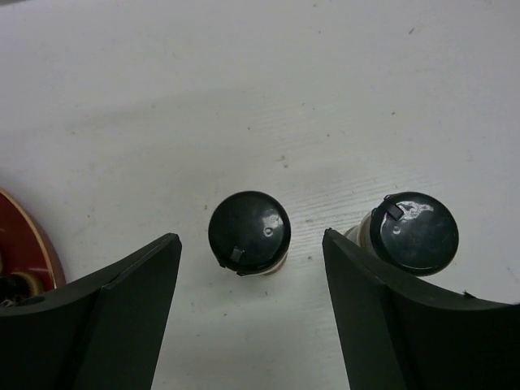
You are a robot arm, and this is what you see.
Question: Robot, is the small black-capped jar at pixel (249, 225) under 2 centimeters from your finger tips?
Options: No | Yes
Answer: Yes

